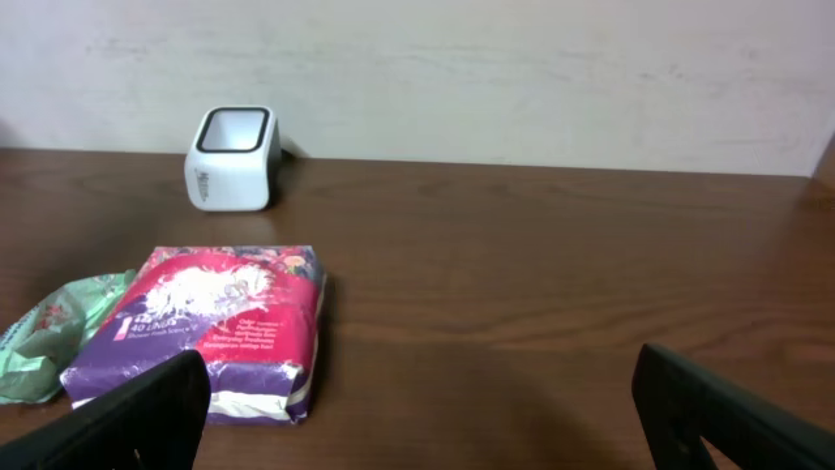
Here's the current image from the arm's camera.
Which side of the frame, left or right, would you cut away to lose the white barcode scanner while keeping the teal packet at pixel (42, 341)?
Right.
Suppose the white barcode scanner got nudged directly toward the teal packet at pixel (42, 341). Would it move to the left or right in the image?
Left.
Comparing closeness to the camera, which of these claims is a mistake: the teal packet at pixel (42, 341) is nearer or the white barcode scanner is nearer?
The white barcode scanner is nearer.
